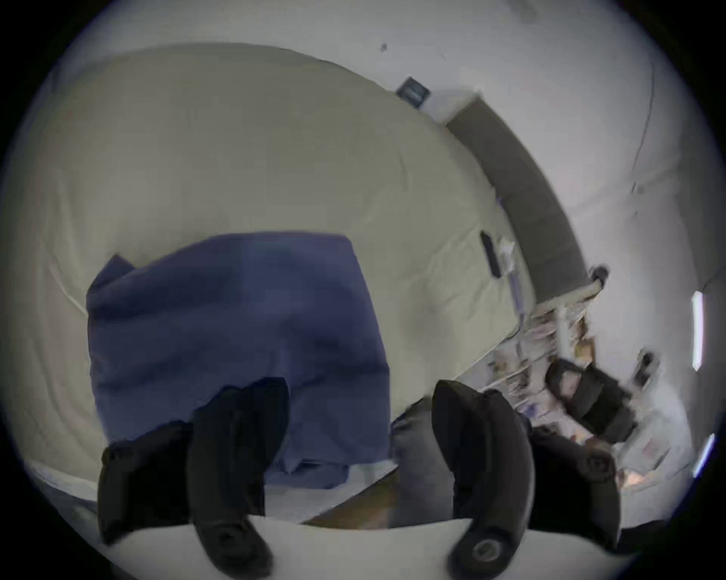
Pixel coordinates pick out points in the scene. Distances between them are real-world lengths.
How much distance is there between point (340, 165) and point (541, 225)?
0.89m

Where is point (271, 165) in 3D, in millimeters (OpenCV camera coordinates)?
(-111, -152, 216)

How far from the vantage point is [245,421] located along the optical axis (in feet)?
0.20

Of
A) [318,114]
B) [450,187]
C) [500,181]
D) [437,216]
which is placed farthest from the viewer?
[500,181]

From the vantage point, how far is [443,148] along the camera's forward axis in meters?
0.66

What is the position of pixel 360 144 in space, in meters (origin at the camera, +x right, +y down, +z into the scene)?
(-0.005, -0.274, 0.342)

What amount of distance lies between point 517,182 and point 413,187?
0.73 m

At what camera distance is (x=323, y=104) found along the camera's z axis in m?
0.33

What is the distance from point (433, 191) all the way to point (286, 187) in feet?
1.19

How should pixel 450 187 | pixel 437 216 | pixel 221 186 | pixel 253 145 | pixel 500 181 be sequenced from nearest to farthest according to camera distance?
pixel 221 186
pixel 253 145
pixel 437 216
pixel 450 187
pixel 500 181

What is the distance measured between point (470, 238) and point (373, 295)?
388 mm

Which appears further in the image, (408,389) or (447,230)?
(447,230)

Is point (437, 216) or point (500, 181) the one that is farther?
point (500, 181)

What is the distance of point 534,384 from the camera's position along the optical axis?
1.58 meters

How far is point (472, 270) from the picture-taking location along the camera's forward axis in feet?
1.49

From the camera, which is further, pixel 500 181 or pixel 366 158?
pixel 500 181

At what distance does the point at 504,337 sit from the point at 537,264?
0.47m

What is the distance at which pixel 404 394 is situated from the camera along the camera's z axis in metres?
0.25

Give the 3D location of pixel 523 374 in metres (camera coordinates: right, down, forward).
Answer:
(1.489, 0.777, 1.544)

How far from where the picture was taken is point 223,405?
6.1cm

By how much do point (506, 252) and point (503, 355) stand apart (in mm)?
1182

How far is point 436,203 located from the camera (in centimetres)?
43.8

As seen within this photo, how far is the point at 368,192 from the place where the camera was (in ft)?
1.00
